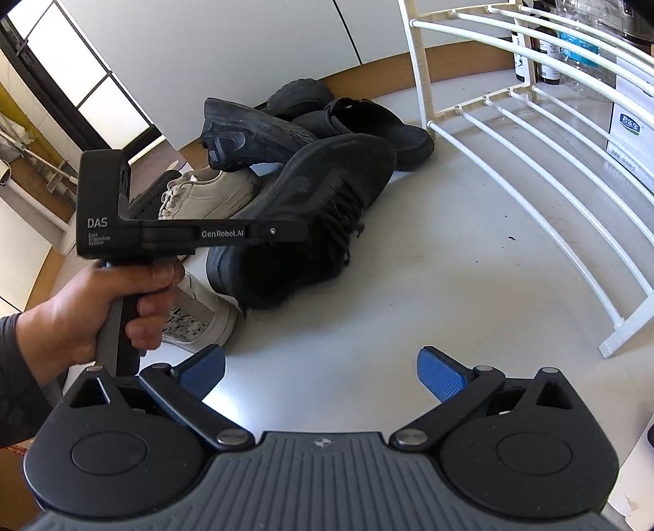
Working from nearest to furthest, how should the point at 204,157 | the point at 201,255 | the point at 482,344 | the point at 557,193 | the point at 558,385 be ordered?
the point at 558,385, the point at 482,344, the point at 557,193, the point at 201,255, the point at 204,157

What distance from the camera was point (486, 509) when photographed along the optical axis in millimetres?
34

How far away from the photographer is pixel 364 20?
436 mm

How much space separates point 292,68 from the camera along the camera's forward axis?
1.722ft

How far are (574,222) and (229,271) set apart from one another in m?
0.42

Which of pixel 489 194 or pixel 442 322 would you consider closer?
pixel 442 322

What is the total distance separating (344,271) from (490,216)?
0.655 feet

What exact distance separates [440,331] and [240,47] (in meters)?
0.62

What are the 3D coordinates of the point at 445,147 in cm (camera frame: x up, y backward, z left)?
(21.1, -43.0, -19.7)

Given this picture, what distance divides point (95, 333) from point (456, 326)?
1.077 feet

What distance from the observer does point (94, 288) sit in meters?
0.17

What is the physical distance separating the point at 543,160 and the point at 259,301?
0.45 metres

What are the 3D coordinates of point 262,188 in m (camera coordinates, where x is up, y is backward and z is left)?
(0.170, -0.556, 0.117)

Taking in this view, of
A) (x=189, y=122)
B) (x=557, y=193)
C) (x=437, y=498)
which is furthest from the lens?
(x=189, y=122)

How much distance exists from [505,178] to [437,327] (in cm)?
24.2

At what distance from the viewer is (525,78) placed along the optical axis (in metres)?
0.38

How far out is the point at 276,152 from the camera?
428 millimetres

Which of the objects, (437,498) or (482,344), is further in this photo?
(482,344)

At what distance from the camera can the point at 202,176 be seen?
1.624ft

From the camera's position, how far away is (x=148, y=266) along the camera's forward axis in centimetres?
18.9

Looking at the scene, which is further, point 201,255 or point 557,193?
point 201,255

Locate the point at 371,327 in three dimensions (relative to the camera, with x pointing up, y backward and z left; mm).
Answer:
(-53, -323, -52)

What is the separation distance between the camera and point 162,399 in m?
0.07
